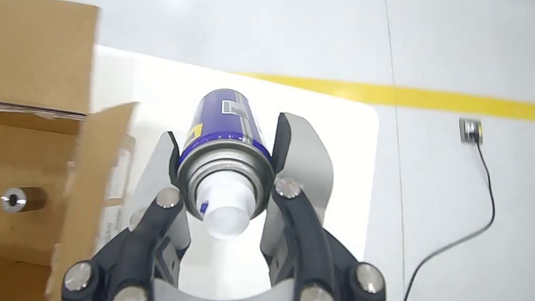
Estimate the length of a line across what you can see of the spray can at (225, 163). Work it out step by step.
Real size: about 3.6 cm
Opposite edges: (178, 182), (265, 147)
Apparent size = sqrt((265 - 178)^2 + (182 - 147)^2) = 94 px
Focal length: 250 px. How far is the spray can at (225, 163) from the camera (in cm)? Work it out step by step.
Depth = focal length * real size / apparent size = 250 * 3.6 / 94 = 9.6 cm
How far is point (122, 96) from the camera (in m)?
0.449
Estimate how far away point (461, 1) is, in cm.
126.0
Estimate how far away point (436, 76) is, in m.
1.156
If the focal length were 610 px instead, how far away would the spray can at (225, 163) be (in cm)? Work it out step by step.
Depth = focal length * real size / apparent size = 610 * 3.6 / 94 = 23.4 cm
